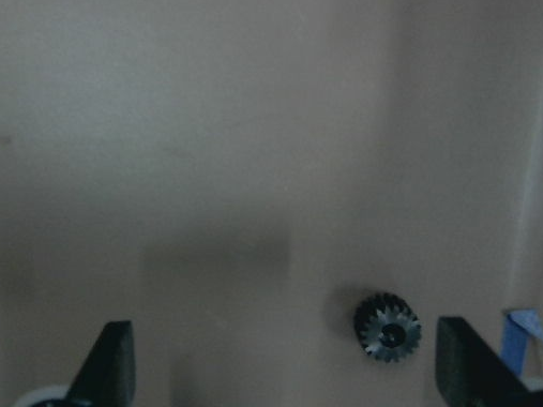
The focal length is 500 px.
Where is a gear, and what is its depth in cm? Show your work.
Pixel: (386, 323)
Edge pixels: (368, 297), (404, 356)
Span in the image = √((404 − 368)² + (356 − 297)²) = 69 px
Actual span ≈ 2.5 cm
Distance from the camera = focal length × actual span ÷ span in the image = 500 × 2.5 ÷ 69 = 18.1 cm
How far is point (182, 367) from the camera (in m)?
0.195
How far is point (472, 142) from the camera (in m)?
0.181
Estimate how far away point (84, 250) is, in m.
0.185
